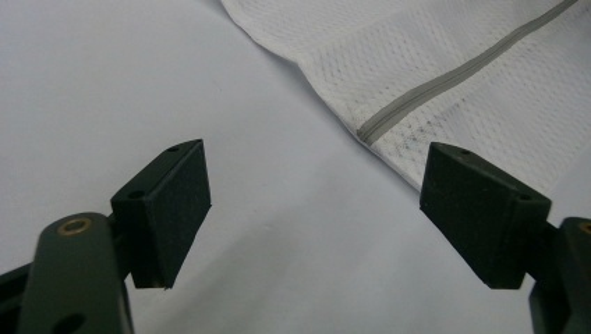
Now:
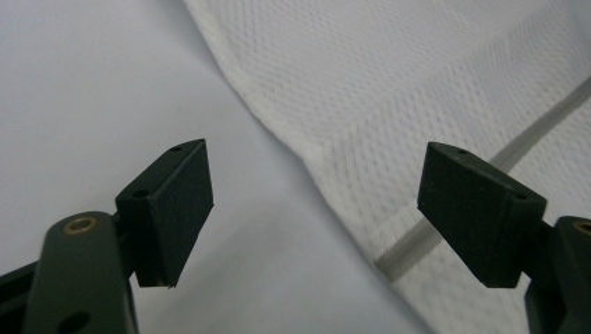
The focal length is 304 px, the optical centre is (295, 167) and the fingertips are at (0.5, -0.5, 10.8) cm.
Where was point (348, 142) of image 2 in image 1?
[333, 54]
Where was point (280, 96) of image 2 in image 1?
[277, 31]
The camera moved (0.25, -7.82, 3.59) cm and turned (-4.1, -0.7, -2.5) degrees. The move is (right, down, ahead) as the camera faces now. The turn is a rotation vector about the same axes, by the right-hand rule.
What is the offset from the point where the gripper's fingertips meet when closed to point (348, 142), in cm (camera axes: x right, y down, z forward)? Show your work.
Same point in image 1: (333, 54)
Lens distortion: small
Corrected for the turn = (333, 54) rotated by (4.1, 0.7, 2.5) degrees = (344, 30)
Disparity in y = 30 - 142 = -112 px
Pixels from centre = 30 - 167 = -137 px
Depth = (focal length · move down - pixels from centre · move ahead) / disparity = (304 · (-7.82) - (-137) · 3.59) / (-112) = (-2377.28 - (-491.83)) / (-112) = -1885.45 / (-112) = 16.8 cm
Right of the camera = (x - centre x) · depth / focal length = (348 - 295) · 16.8 / 304 = 2.9 cm
Down from the camera = (y - centre y) · depth / focal length = (142 - 167) · 16.8 / 304 = -1.4 cm
From the fingertips = (right, down, depth) - fingertips = (2.9, -1.4, 16.8) - (0.5, -0.5, 10.8) = (2.4, -0.9, 6.0) cm
Between the fingers? no
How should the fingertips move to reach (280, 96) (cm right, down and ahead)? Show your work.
Same point in image 1: (277, 31)
Lens distortion: small
Corrected for the turn = (277, 31) rotated by (4.1, 0.7, 2.5) degrees = (287, 3)
Disparity in y = 3 - 96 = -93 px
Pixels from centre = 3 - 167 = -164 px
Depth = (focal length · move down - pixels from centre · move ahead) / disparity = (304 · (-7.82) - (-164) · 3.59) / (-93) = (-2377.28 - (-588.76)) / (-93) = -1788.52 / (-93) = 19.2 cm
Right of the camera = (x - centre x) · depth / focal length = (280 - 295) · 19.2 / 304 = -0.9 cm
Down from the camera = (y - centre y) · depth / focal length = (96 - 167) · 19.2 / 304 = -4.5 cm
From the fingertips = (right, down, depth) - fingertips = (-0.9, -4.5, 19.2) - (0.5, -0.5, 10.8) = (-1.4, -4.0, 8.4) cm
Between the fingers? no
